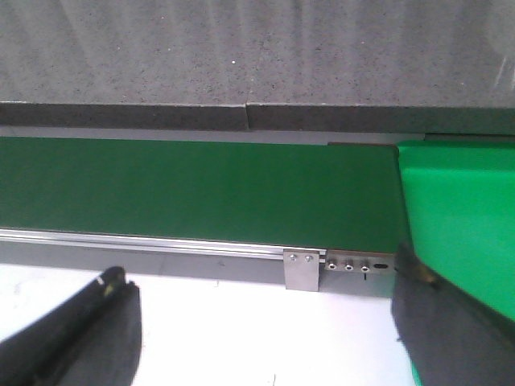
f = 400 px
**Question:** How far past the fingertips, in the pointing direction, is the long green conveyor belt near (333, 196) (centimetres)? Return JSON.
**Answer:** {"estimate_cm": 27.7}

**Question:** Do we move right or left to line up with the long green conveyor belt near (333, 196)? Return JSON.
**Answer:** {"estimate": "right"}

